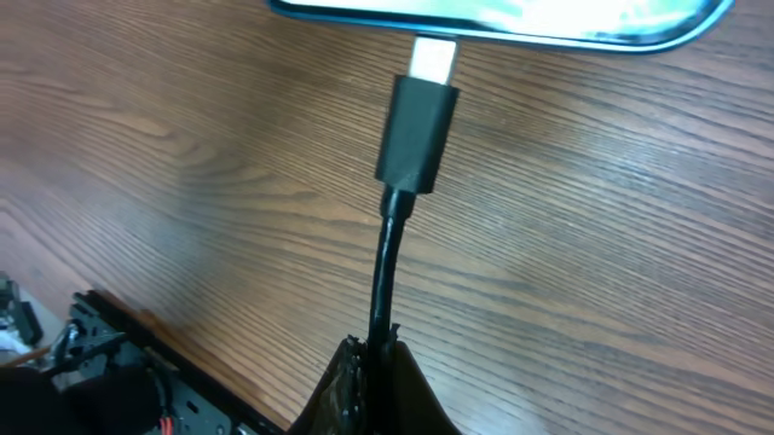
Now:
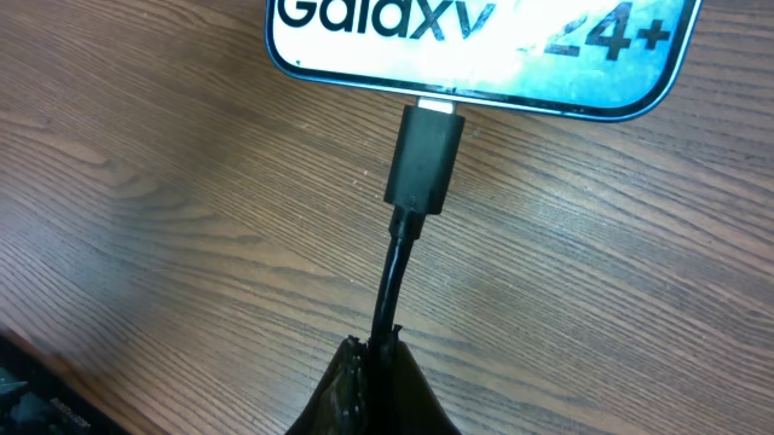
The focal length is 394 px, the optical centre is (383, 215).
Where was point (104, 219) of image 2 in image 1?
[172, 187]
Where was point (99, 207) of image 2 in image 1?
[167, 176]
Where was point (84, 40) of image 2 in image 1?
[138, 20]
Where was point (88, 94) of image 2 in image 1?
[147, 71]
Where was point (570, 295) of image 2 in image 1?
[635, 230]
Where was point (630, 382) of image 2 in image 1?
[705, 318]
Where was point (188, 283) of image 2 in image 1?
[251, 241]
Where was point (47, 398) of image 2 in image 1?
[142, 346]
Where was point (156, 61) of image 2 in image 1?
[204, 31]
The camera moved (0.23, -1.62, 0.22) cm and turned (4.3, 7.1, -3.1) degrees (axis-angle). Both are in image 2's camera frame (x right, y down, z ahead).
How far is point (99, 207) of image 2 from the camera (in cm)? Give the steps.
In image 1: (167, 176)
Lens distortion: small
With the camera's turn undone = (167, 176) rotated by (-4.3, -7.1, 3.1) degrees = (102, 190)
Disparity in y = 190 − 207 = -17 px
Pixels from centre = 190 − 215 = -25 px
Depth = (focal length × move down − pixels from centre × move ahead) ÷ disparity = (394 × (-1.62) − (-25) × 0.22) ÷ (-17) = (-638.28 − (-5.5)) ÷ (-17) = -632.78 ÷ (-17) = 37.2 cm
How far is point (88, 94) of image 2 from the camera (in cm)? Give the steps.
In image 1: (147, 71)
Lens distortion: small
With the camera's turn undone = (147, 71) rotated by (-4.3, -7.1, 3.1) degrees = (91, 78)
Disparity in y = 78 − 94 = -16 px
Pixels from centre = 78 − 215 = -137 px
Depth = (focal length × move down − pixels from centre × move ahead) ÷ disparity = (394 × (-1.62) − (-137) × 0.22) ÷ (-16) = (-638.28 − (-30.14)) ÷ (-16) = -608.14 ÷ (-16) = 38.0 cm
